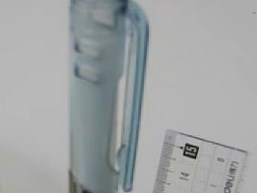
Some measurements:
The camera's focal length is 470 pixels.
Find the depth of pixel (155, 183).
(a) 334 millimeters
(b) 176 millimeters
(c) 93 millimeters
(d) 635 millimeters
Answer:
(b) 176 millimeters
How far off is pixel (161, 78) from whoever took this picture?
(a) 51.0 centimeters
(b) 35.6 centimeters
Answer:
(a) 51.0 centimeters
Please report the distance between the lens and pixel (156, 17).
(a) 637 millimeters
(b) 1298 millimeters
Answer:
(a) 637 millimeters
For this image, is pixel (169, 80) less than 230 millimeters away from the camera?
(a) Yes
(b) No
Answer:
(b) No
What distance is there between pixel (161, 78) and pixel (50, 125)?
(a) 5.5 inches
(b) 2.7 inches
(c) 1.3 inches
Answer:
(a) 5.5 inches
